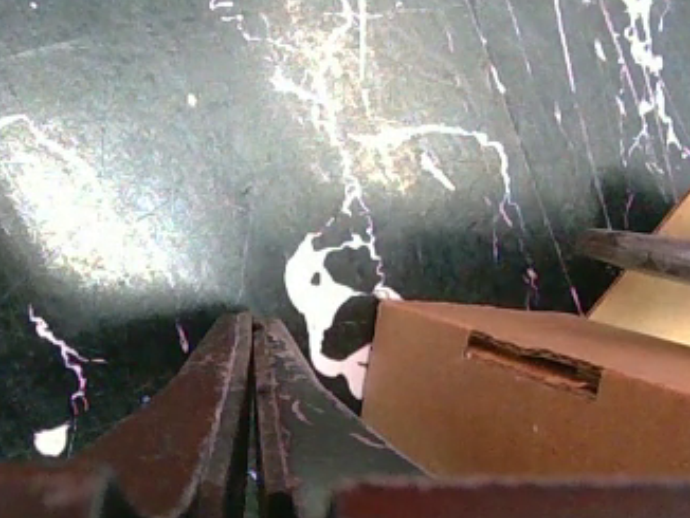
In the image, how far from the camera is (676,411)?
0.339 feet

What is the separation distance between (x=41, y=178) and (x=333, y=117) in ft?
0.18

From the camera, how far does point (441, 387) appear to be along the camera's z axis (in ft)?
0.48

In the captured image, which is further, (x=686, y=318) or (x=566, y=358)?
(x=686, y=318)

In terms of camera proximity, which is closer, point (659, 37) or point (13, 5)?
point (13, 5)

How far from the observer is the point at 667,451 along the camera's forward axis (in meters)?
0.10

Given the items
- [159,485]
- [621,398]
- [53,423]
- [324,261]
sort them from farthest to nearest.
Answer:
[324,261], [53,423], [621,398], [159,485]

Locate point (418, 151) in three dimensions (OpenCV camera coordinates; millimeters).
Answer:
(14, -22, 169)

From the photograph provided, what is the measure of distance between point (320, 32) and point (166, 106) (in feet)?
0.11

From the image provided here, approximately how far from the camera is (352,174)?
0.16m

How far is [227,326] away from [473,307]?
0.184 ft

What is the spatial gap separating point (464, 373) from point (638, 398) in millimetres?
37

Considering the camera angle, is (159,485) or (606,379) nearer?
(159,485)

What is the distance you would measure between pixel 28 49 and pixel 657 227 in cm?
14.8

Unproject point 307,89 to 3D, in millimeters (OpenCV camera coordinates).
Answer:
(-7, -32, 154)

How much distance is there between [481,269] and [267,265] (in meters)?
0.05

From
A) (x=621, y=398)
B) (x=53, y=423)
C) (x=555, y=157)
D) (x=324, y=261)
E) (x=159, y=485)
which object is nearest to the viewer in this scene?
(x=159, y=485)

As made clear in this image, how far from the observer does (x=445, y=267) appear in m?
0.17

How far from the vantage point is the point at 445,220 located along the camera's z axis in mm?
174

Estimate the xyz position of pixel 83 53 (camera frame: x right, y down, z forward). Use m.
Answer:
(-0.044, -0.034, 0.133)

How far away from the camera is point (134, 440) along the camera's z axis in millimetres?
88

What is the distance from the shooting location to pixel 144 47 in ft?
0.45

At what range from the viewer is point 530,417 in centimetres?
12.7
